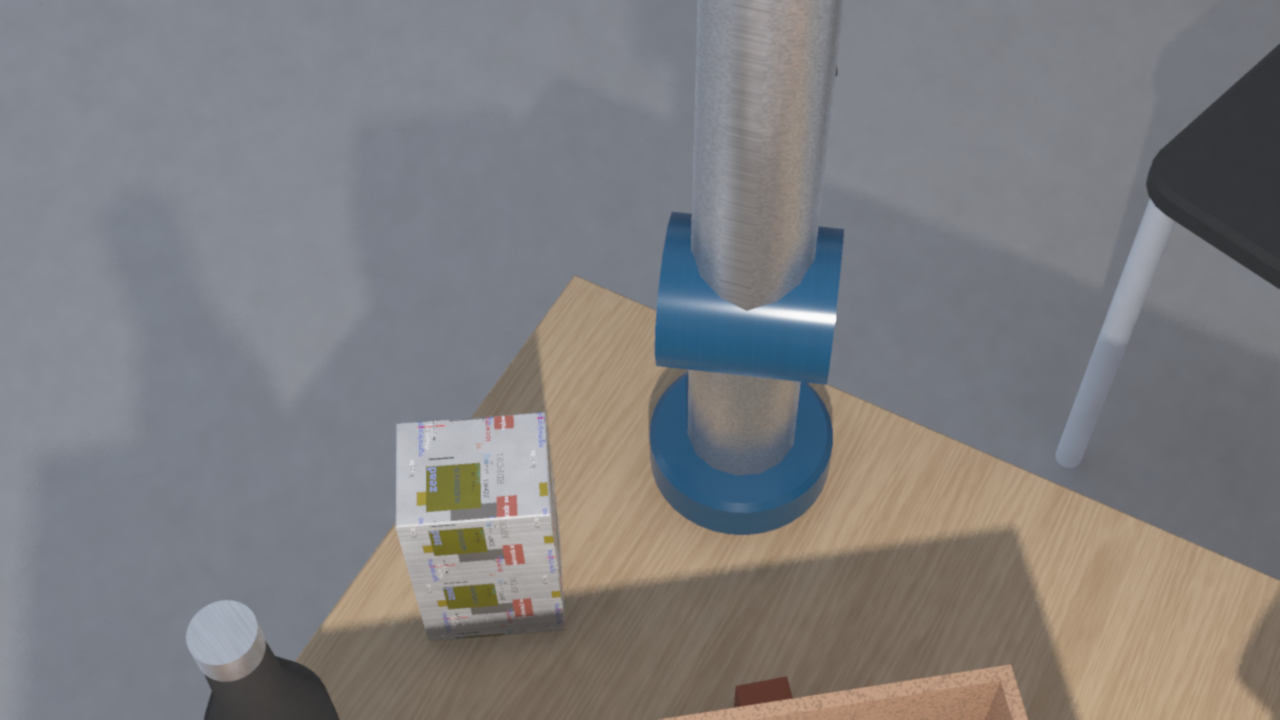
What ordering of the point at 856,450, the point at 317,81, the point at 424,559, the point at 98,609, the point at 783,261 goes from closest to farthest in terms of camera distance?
the point at 783,261 < the point at 424,559 < the point at 856,450 < the point at 98,609 < the point at 317,81

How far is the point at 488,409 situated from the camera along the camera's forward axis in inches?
40.21

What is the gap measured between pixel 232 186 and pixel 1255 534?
4.144 ft

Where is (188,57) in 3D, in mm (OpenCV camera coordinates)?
(-599, -402, 2140)

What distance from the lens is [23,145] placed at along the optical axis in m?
2.055

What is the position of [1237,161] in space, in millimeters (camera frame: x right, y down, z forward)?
(517, -172, 1395)

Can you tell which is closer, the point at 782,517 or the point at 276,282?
the point at 782,517

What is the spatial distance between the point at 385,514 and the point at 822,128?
3.577 feet

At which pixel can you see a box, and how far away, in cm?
(480,525), 82.5 cm

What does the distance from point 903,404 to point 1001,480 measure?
82.5 centimetres

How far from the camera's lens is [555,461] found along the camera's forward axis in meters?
0.999

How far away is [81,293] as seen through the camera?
6.288 ft

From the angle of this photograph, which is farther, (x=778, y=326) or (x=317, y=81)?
(x=317, y=81)

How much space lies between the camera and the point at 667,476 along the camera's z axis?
95.4cm

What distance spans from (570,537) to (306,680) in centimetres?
25.0

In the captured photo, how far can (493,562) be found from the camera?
858 millimetres

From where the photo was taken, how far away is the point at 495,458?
0.841 m

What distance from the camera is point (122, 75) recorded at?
2.123 metres
